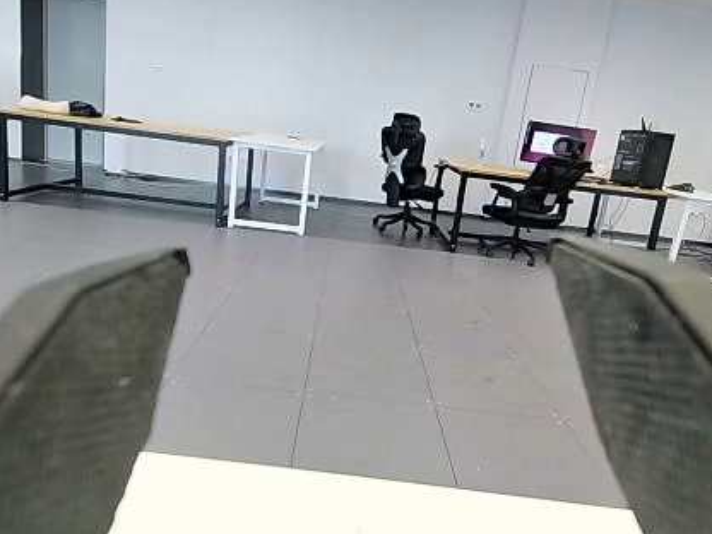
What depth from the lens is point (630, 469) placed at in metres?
0.075

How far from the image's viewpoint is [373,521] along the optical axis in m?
0.406

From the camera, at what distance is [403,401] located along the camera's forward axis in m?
1.842

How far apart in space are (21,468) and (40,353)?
12mm

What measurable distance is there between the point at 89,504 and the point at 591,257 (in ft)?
0.262

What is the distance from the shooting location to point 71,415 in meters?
0.064

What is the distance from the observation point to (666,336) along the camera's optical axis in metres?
0.066

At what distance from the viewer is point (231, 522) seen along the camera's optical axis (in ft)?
1.262

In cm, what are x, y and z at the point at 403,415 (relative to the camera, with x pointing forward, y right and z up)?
(176.1, 15.6, -49.1)

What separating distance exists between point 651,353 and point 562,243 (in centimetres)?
2.9

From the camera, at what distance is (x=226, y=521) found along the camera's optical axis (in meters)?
0.386

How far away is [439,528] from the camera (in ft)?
1.345

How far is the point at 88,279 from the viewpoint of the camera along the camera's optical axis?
0.229ft

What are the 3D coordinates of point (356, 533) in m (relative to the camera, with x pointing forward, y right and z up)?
(0.392, 0.000, -0.194)

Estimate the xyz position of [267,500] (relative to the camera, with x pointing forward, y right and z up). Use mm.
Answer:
(409, -68, -179)
